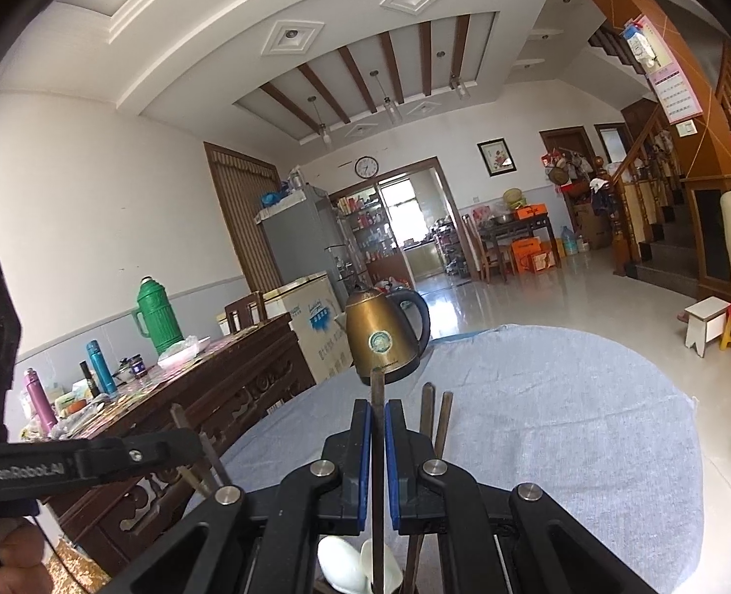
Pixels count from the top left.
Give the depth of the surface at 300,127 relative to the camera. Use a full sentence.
The range from the camera to the surface at 300,127 is 345.2cm.
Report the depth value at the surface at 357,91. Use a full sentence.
From the viewpoint of this photo, the surface at 357,91 is 303.9cm away.
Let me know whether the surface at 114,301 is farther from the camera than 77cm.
yep
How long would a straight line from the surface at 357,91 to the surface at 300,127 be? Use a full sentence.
The actual distance between the surface at 357,91 and the surface at 300,127 is close to 87.1cm.
